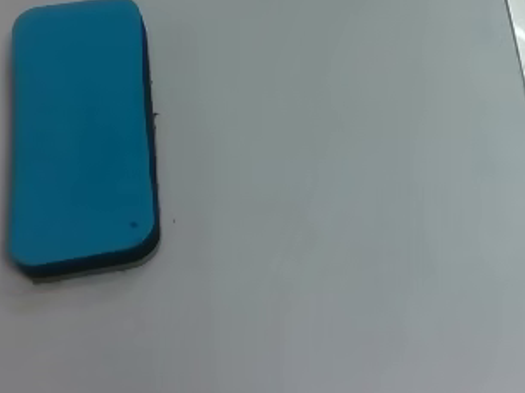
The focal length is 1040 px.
1. Width of the eraser seen at (78, 139) please. In mm, please. Format: JSON
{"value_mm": 54}
